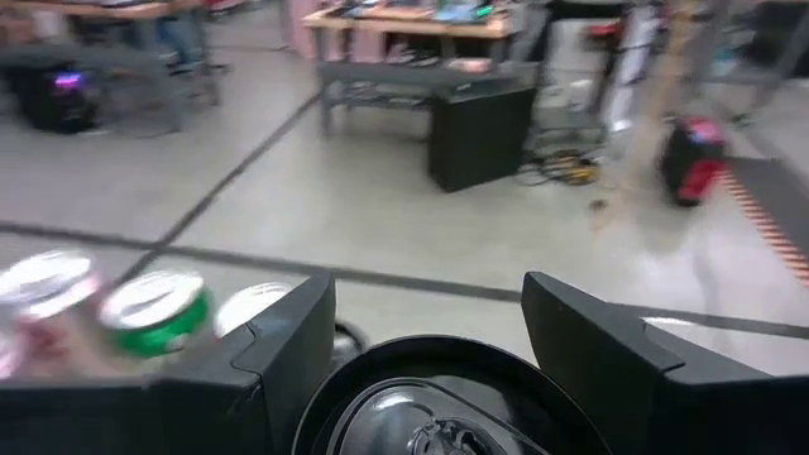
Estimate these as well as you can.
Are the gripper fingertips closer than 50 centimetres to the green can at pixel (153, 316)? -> Yes.
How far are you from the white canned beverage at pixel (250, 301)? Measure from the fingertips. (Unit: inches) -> 9.0 inches.
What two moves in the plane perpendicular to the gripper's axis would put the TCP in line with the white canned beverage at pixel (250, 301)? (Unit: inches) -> Left by 4.8 inches, down by 4.0 inches.
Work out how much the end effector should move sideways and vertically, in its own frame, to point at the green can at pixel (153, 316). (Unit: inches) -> Left by 7.3 inches, down by 4.2 inches.
